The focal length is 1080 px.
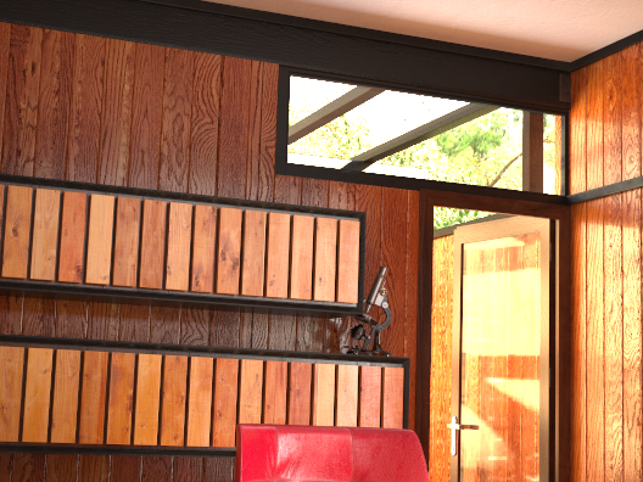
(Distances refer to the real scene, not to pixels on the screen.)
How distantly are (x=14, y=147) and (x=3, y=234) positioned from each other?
468 mm

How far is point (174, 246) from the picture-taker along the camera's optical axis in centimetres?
379

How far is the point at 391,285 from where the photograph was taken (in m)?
4.46

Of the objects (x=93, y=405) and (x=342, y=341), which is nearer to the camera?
(x=93, y=405)

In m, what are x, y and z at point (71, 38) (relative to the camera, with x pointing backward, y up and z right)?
(-4.05, 0.77, -0.95)

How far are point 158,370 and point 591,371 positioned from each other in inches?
75.7

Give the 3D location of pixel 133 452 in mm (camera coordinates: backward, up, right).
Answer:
(-3663, -724, -645)

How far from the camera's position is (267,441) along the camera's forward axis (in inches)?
119

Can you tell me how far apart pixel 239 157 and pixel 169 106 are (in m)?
0.34

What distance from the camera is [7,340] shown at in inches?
140

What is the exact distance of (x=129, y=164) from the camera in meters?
4.08

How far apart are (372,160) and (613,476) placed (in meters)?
1.61

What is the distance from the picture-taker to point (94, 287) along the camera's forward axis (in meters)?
3.69

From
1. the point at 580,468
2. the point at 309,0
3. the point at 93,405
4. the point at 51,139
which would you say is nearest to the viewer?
the point at 93,405

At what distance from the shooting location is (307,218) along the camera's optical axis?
4.00m

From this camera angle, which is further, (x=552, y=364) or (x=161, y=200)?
(x=552, y=364)

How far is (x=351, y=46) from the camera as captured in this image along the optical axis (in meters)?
4.52

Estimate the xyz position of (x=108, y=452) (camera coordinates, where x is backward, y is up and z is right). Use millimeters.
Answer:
(-3630, -719, -722)

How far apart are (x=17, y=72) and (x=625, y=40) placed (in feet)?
8.12

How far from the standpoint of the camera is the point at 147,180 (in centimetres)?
411

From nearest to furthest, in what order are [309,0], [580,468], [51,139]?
[51,139]
[309,0]
[580,468]

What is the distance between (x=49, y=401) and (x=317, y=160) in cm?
152
